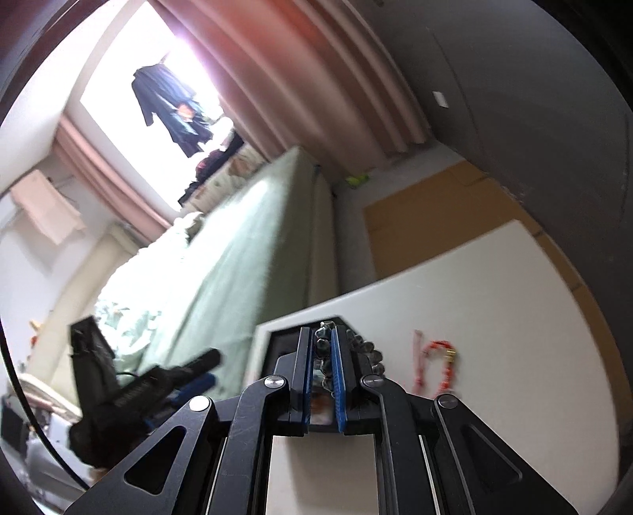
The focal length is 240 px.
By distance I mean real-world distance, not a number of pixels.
> What distance is there between the spot at 376,273 and the spot at 188,200?
approx. 1.691 meters
> How far is the spot at 475,360 away from the spot at 224,294?
approx. 0.577 meters
> What's the range from the camera to the spot at 188,200?
approx. 1.799 meters
> In this picture, how far from the camera is the spot at 237,281?
approx. 0.603 meters
> Depth estimate for the spot at 224,294, please.
approx. 0.603 meters
> Is the spot at 433,300 more in the foreground than the spot at 370,92? (yes/no)
yes
